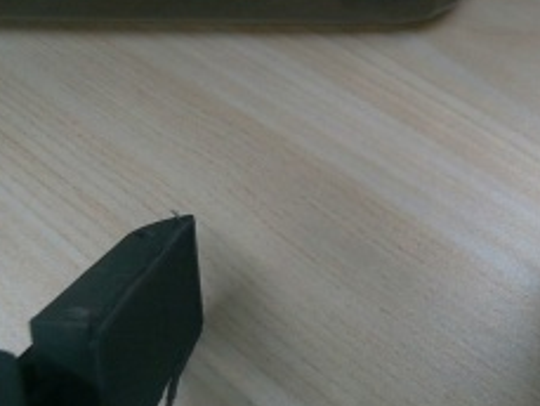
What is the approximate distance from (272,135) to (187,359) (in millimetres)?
56

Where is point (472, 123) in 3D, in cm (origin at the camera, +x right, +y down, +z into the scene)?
(5.0, -2.0, 12.1)

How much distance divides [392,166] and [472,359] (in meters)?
0.047

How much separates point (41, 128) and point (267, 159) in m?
0.059

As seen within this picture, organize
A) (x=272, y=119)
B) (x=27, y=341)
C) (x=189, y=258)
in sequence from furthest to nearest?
1. (x=272, y=119)
2. (x=27, y=341)
3. (x=189, y=258)

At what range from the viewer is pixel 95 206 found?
0.408ft

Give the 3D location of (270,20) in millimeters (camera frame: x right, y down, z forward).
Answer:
(0, -52, 148)

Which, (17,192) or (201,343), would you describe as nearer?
(201,343)

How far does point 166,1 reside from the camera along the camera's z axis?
0.156 meters

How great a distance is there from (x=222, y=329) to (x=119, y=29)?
0.095 metres

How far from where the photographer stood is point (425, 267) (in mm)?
105

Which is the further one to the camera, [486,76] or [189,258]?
[486,76]

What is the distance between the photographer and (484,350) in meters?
0.095

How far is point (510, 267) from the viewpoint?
0.102 metres

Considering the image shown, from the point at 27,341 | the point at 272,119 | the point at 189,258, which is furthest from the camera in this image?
the point at 272,119

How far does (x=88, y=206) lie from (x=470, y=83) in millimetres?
98

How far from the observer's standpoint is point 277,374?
99 mm

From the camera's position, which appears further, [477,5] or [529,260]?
[477,5]

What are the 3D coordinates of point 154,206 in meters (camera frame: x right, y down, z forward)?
(-0.026, 0.001, 0.122)

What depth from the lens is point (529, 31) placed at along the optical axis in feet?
0.441

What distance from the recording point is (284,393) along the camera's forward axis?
0.097 meters

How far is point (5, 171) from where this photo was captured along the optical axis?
5.24 inches
